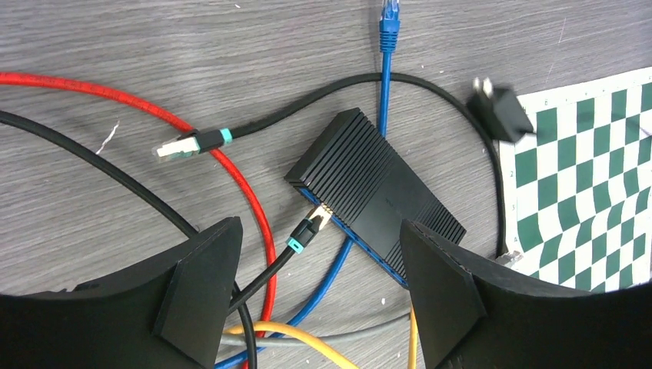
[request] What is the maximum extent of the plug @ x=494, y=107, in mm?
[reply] About 60 millimetres.
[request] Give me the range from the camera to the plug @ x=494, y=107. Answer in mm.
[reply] About 277 millimetres.
